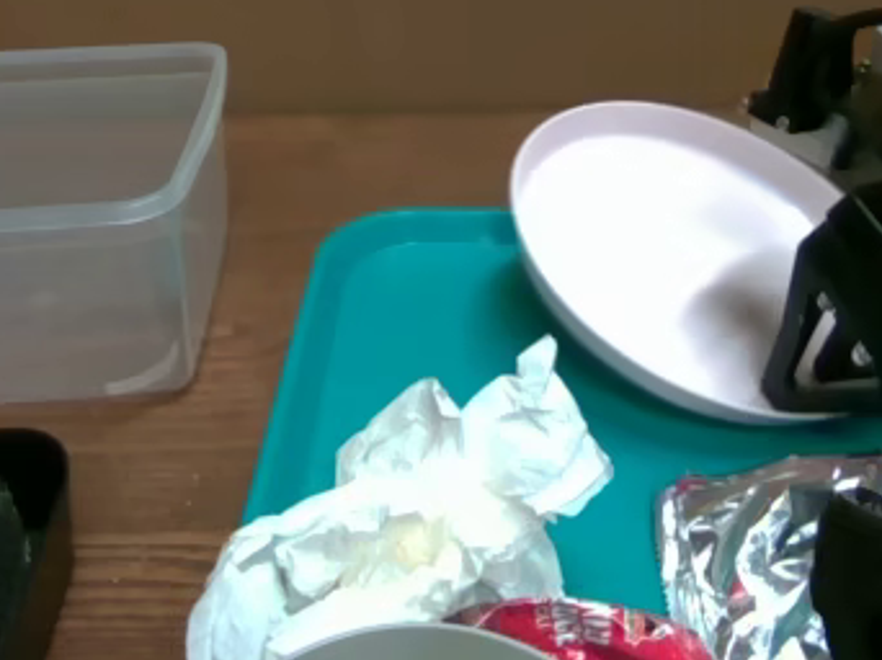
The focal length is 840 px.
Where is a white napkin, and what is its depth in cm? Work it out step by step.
Location: (413, 545)
Endpoints: (207, 586), (599, 450)
Apparent size = sqrt((599 - 207)**2 + (586 - 450)**2) = 415 px
Actual size ~ 12.1 cm
Distance from the camera = focal length * actual size / apparent size = 840 * 12.1 / 415 = 24.5 cm
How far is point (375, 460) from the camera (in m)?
0.261
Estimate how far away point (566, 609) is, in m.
0.243
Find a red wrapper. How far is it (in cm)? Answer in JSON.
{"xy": [620, 645], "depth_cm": 23.3}
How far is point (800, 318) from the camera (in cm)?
30.2
